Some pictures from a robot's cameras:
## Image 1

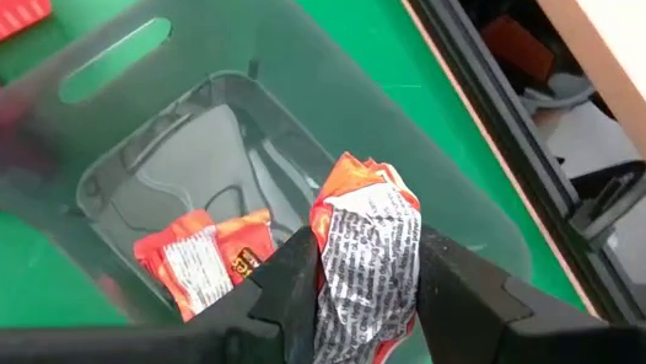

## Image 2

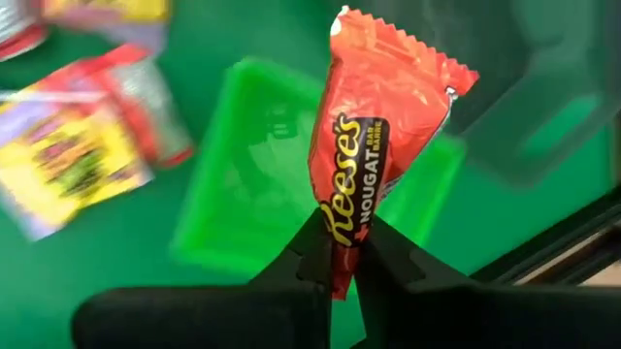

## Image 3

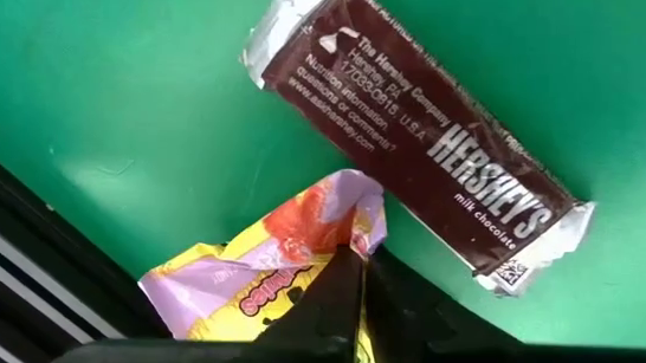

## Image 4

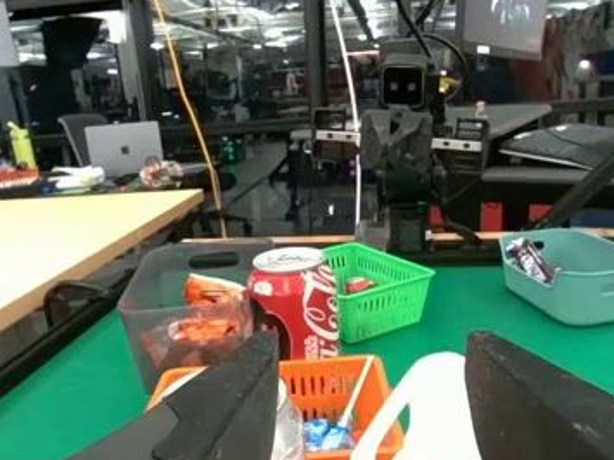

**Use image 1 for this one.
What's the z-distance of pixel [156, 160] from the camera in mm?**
Around 222 mm.

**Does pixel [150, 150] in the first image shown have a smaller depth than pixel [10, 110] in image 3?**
No.

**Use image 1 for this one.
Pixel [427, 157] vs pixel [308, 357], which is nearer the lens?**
Pixel [308, 357].

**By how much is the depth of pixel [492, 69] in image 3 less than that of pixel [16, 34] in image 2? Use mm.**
74 mm.

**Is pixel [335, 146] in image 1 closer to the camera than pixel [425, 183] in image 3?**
No.

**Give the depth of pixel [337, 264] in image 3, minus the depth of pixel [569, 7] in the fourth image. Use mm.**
-3380 mm.

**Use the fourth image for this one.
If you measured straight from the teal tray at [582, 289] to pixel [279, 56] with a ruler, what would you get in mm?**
Around 3219 mm.

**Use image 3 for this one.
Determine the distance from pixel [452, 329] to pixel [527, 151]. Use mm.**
Around 45 mm.

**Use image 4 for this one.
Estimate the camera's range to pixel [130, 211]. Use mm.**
Around 1149 mm.

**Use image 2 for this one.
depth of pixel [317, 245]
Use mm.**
Around 77 mm.

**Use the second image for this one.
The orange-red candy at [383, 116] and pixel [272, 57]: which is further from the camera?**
Pixel [272, 57].

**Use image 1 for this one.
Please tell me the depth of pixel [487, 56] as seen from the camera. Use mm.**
Around 270 mm.

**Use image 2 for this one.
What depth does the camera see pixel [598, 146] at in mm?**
Around 316 mm.

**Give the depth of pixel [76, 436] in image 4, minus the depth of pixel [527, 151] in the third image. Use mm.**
332 mm.

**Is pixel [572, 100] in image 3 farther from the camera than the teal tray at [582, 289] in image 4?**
No.

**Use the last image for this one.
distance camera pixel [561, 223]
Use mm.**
Around 724 mm.

